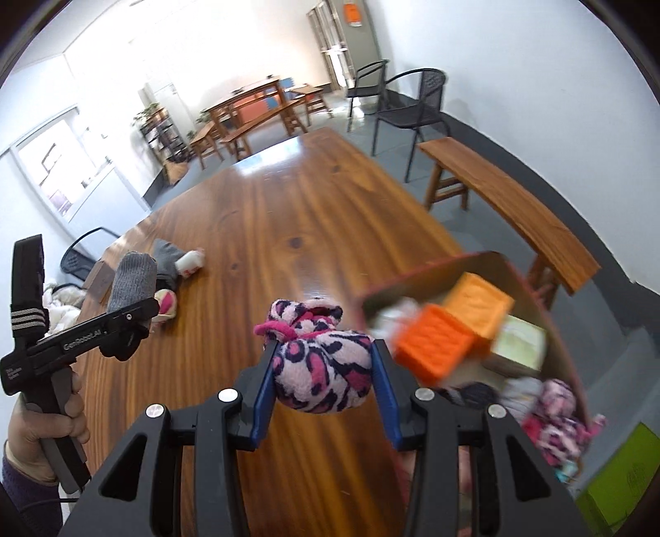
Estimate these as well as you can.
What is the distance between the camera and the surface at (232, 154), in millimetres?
2811 millimetres
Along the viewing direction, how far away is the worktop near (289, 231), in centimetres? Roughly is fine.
42 centimetres
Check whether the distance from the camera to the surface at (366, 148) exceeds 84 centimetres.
yes
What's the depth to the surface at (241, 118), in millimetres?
3309 millimetres
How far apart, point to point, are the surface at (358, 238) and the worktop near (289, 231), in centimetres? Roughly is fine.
12 centimetres
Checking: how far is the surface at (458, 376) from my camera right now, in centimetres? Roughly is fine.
22 centimetres
